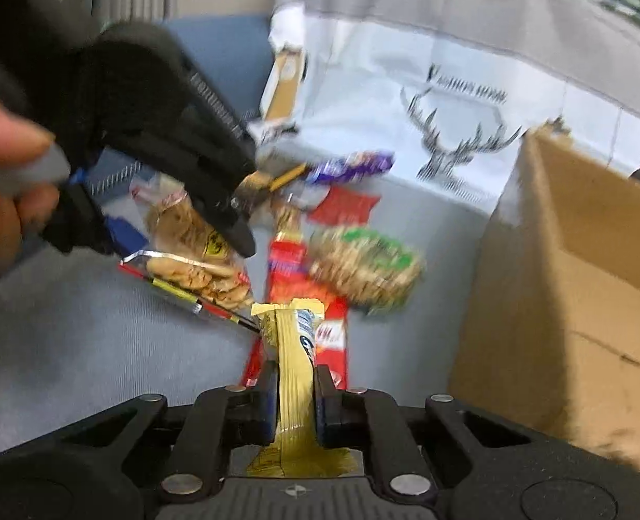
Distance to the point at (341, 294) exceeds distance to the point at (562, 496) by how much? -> By about 23.8 cm.
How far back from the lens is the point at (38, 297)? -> The camera is 23.8 cm from the point at (38, 297).
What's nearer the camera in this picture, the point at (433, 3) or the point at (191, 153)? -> The point at (191, 153) is closest.
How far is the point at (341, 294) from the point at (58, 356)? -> 20.5 cm
